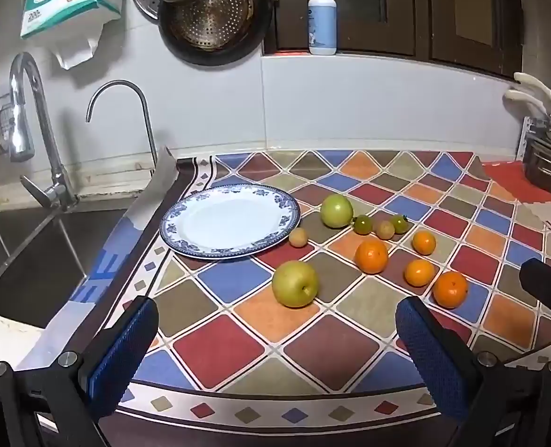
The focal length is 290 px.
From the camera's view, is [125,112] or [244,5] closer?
[244,5]

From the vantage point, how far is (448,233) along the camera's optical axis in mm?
393

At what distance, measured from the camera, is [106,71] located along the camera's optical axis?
50.3cm

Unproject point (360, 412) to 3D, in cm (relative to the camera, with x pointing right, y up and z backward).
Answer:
(6.8, -15.3, -18.9)

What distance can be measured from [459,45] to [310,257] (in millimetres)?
678

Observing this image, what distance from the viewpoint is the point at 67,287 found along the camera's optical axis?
348 millimetres

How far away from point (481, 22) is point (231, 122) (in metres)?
0.73

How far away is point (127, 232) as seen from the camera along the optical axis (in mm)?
444

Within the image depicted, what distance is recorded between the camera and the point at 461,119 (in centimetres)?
57.3

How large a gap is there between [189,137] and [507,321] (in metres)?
0.66

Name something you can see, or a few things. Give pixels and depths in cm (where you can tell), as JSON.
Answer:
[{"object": "small tan fruit", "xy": [298, 236], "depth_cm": 37.7}, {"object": "yellow-green apple", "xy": [295, 284], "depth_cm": 27.8}, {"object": "sink", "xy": [22, 258]}, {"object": "blue-rimmed white plate", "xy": [280, 204], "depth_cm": 47.1}, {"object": "desk", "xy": [232, 349], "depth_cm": 25.5}, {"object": "paler green apple", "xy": [336, 211], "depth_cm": 40.1}]

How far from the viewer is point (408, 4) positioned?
19.08 inches

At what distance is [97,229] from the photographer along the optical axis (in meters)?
0.49

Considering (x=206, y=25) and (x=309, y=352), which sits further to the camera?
(x=206, y=25)

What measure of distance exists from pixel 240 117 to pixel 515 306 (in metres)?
0.59

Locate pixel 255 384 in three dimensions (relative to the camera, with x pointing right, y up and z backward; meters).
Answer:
(-0.017, -0.139, -0.221)

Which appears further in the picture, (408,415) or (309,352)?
(309,352)

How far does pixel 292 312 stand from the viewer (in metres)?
0.29
